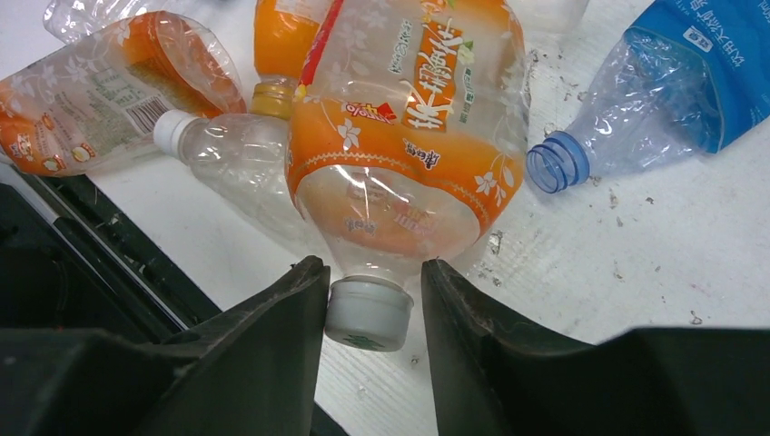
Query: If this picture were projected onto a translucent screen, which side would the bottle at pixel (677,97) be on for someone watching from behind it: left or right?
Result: Left
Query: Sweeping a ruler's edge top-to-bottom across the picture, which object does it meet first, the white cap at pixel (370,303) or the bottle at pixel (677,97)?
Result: The bottle
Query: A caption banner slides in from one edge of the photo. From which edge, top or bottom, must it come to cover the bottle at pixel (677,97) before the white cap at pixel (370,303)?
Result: Top
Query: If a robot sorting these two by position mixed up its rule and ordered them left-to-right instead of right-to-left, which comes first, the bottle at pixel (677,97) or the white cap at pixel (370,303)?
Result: The white cap
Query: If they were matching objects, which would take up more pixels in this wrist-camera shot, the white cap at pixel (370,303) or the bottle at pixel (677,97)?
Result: The white cap
